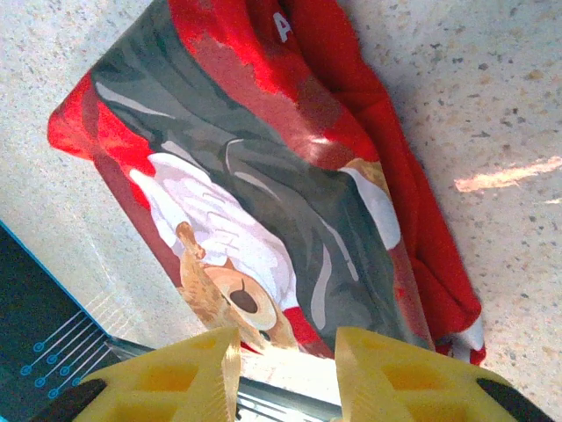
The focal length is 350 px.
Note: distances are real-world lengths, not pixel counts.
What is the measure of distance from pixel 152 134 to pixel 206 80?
4.4 centimetres

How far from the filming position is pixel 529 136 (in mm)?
109

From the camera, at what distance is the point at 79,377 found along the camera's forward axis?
0.717 meters

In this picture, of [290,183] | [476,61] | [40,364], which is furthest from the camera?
[40,364]

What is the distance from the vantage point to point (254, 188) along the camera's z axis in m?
0.143

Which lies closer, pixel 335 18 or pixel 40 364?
pixel 335 18

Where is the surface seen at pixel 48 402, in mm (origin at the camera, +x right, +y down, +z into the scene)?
(-464, 373, 676)

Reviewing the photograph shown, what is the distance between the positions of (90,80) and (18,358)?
735 millimetres

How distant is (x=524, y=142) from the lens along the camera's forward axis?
11.1cm

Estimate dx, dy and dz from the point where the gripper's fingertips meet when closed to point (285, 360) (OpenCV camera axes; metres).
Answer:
(0.002, 0.097, 0.215)

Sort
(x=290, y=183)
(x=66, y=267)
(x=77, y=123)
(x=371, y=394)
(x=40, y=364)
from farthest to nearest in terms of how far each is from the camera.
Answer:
(x=40, y=364) > (x=66, y=267) > (x=77, y=123) > (x=290, y=183) > (x=371, y=394)

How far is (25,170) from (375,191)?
407mm

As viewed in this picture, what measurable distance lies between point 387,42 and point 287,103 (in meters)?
0.041

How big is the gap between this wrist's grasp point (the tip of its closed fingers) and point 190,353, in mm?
29

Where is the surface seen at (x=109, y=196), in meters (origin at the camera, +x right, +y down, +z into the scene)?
(-0.151, -0.016, 0.299)

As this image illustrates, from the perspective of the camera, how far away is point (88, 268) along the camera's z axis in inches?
18.74

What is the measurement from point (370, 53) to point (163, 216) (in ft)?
0.453

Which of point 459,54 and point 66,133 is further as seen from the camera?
point 66,133

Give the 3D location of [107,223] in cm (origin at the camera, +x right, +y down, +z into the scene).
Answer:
(-17.4, 0.9, 34.0)

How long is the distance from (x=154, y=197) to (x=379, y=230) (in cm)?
12.4

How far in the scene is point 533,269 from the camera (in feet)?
0.444

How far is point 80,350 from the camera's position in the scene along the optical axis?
725mm

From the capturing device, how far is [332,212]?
5.03 inches

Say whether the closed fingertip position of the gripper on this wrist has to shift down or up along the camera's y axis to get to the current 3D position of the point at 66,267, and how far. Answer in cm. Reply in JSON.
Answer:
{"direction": "down", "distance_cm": 5.0}

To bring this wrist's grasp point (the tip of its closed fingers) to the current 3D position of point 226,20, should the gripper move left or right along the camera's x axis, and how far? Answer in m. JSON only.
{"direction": "left", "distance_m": 0.019}

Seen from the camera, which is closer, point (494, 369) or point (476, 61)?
point (476, 61)

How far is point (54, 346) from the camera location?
2.273 ft
